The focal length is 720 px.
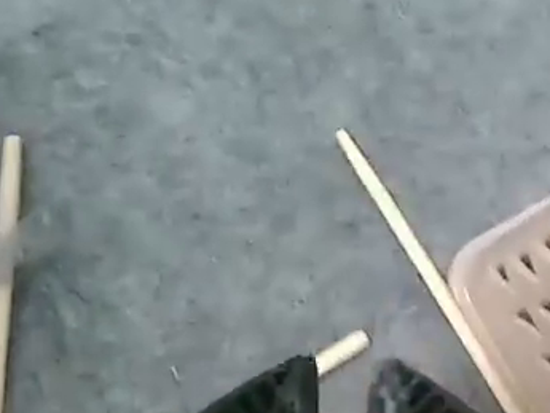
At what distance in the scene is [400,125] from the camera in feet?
0.851

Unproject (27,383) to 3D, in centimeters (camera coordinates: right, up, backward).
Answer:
(-6.9, -5.1, -21.3)

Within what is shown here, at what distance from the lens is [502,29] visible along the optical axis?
281 mm

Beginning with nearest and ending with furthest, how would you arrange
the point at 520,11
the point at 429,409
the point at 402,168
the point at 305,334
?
1. the point at 429,409
2. the point at 305,334
3. the point at 402,168
4. the point at 520,11

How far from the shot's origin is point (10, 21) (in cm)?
24.6

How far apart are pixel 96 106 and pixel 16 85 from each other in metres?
0.024

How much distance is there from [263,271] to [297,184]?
1.30 inches

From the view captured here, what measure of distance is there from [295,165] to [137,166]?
0.051 m

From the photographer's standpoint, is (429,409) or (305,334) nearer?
(429,409)

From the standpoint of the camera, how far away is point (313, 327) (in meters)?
0.231

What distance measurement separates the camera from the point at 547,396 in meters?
0.214

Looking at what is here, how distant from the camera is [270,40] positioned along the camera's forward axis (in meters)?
0.261

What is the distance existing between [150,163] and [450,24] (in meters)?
0.126

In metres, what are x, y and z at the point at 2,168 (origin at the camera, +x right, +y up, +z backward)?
(-0.080, 0.011, -0.229)

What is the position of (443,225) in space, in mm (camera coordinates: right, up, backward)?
(60, -6, -250)

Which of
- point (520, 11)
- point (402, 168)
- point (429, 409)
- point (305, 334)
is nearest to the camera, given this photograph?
point (429, 409)

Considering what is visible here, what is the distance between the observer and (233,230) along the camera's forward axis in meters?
0.237

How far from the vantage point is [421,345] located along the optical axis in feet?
0.770

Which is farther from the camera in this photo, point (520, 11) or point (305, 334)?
point (520, 11)

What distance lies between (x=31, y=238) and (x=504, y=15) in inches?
7.57

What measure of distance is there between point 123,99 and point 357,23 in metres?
0.089

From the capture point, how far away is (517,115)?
0.270 metres

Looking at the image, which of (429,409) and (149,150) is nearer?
(429,409)
